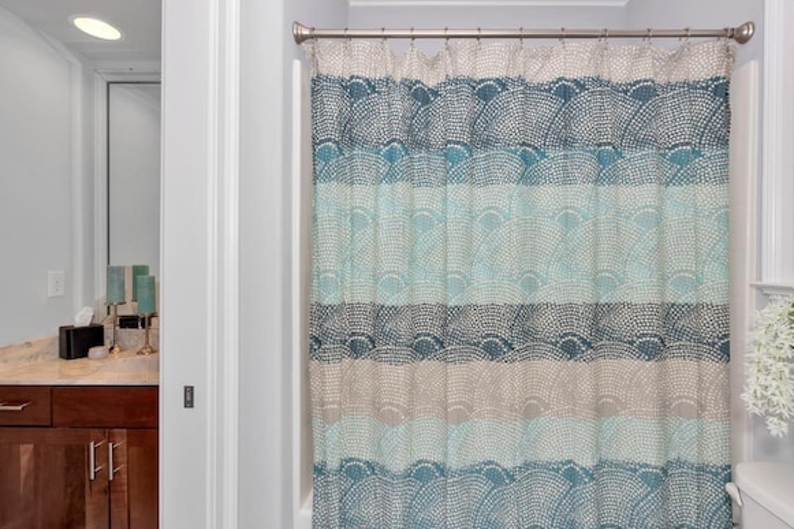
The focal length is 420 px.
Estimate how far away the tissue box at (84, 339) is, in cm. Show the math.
Opposite edges: (58, 341), (104, 341)
Physical size ≈ 22.6 cm
Apparent size = 104 - 58 = 46 px
Depth = focal length * physical size / apparent size = 420 * 22.6 / 46 = 206.3 cm
